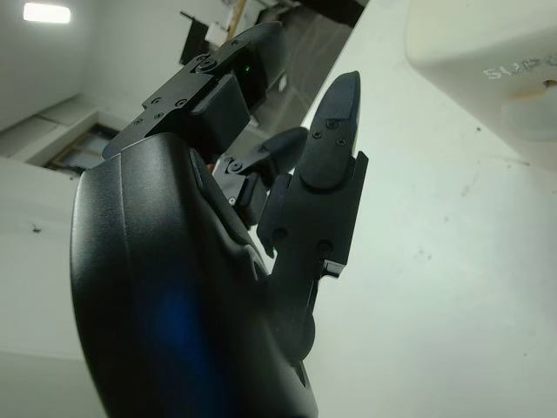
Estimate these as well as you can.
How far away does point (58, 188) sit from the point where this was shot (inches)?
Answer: 83.9 in
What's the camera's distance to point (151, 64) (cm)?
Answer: 284.5 cm
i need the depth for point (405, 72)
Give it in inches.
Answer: 10.4 in
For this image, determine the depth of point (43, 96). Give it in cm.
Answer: 262.1 cm
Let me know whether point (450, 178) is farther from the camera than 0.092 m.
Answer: yes
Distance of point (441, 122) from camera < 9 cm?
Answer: no
